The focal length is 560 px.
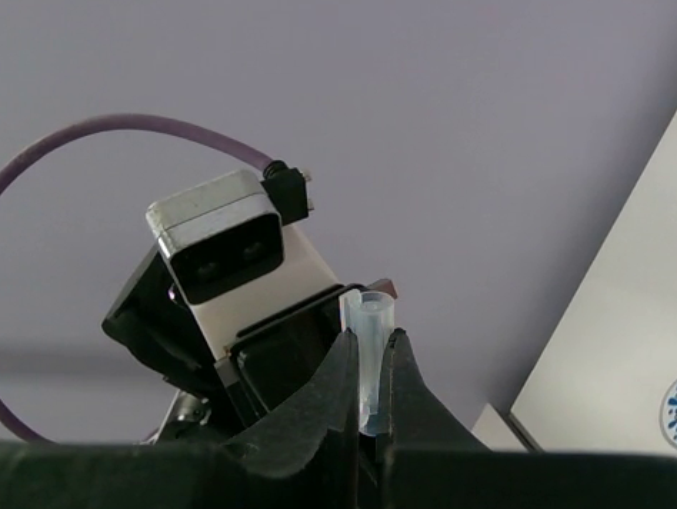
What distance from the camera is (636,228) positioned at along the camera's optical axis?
65.1 centimetres

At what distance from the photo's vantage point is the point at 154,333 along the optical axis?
28.1 cm

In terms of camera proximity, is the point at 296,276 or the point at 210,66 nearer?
the point at 296,276

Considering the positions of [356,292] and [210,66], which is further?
[210,66]

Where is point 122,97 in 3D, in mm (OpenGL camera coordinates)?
(-245, 178, -671)

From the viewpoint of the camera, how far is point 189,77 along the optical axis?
0.673 m

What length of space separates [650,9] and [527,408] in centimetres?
54.5

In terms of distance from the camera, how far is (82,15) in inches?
25.69

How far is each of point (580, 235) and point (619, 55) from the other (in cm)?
24.1

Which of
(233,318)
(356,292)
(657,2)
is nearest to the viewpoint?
(356,292)

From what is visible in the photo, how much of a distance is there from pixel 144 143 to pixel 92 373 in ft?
0.958

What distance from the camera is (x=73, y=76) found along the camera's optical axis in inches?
26.11

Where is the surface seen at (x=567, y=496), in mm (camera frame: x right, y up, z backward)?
(13, -14, -30)

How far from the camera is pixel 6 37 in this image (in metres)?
0.652

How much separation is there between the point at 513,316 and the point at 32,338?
24.14 inches

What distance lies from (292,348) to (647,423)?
444 mm

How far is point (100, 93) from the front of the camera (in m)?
0.668

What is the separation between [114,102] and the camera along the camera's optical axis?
0.671 meters

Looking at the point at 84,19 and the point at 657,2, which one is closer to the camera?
the point at 84,19

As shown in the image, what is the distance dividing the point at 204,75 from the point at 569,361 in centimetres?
55.3

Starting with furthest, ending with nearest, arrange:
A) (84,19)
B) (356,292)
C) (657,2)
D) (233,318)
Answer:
1. (657,2)
2. (84,19)
3. (233,318)
4. (356,292)

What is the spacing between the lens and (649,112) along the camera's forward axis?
28.43 inches

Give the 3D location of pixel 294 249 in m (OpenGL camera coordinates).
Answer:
(-0.017, 0.002, -0.231)
